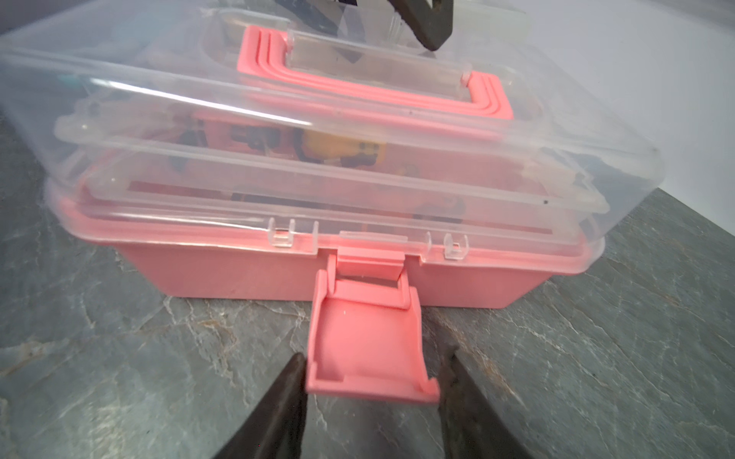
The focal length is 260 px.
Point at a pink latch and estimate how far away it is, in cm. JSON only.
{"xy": [366, 352], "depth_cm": 9.7}
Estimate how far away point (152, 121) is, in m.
0.085
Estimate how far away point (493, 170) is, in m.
0.108
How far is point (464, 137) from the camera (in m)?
0.099
